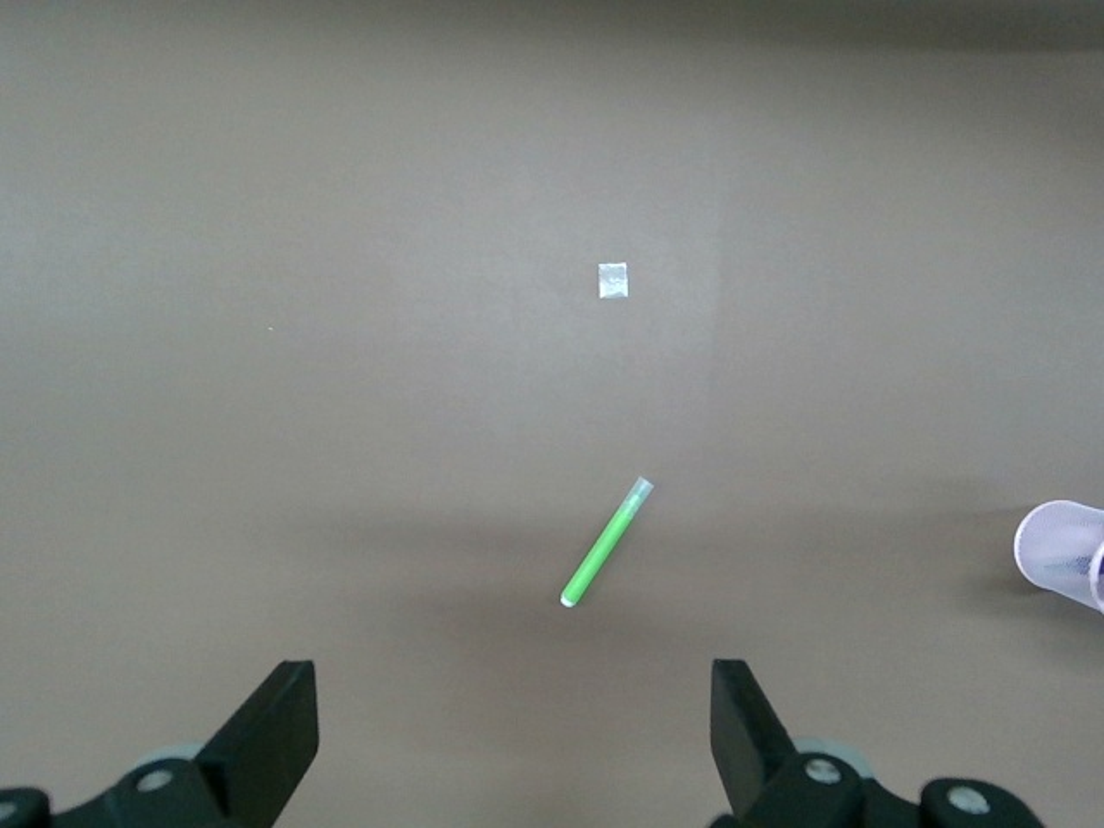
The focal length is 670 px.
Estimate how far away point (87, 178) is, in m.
0.578
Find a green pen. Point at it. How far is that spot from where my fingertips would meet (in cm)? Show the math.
Where the fingertips would meet: at (515, 674), depth ≈ 16.4 cm
Green pen: at (642, 487), depth ≈ 58.9 cm
Forward = object depth − fingertip depth = 58.9 − 16.4 = 42.5 cm
Right of the fingertips ≈ 8.5 cm
Down from the fingertips ≈ -0.4 cm
Total distance = √(forward² + right² + down²) = √(42.5² + 8.5² + (-0.4)²) = 43.3 cm
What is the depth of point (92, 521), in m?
0.599
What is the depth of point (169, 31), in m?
0.569
